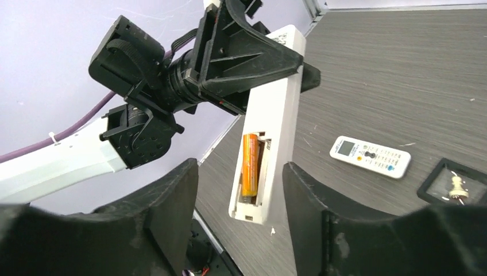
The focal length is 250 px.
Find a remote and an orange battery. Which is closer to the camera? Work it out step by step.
Remote: pixel (381, 159), depth ~ 42.3 cm
Orange battery: pixel (251, 142), depth ~ 17.4 cm
Depths: 17.4 < 42.3
Closer to the camera: orange battery
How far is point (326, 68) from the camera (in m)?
0.652
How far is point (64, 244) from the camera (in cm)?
4.4
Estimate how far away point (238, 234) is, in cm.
53.3
